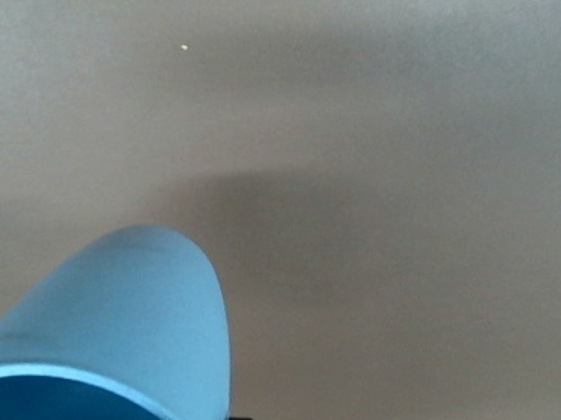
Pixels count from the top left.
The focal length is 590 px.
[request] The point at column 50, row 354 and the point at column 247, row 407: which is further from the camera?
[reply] The point at column 247, row 407
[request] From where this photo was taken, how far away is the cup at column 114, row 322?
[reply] Around 5.3 inches
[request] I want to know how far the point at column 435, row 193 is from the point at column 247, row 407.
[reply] Around 7.3 inches
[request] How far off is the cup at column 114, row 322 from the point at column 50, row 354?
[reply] Around 0.7 inches
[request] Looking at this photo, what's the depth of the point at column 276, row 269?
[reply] Around 14.3 inches
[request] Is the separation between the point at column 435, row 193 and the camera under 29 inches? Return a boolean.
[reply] True
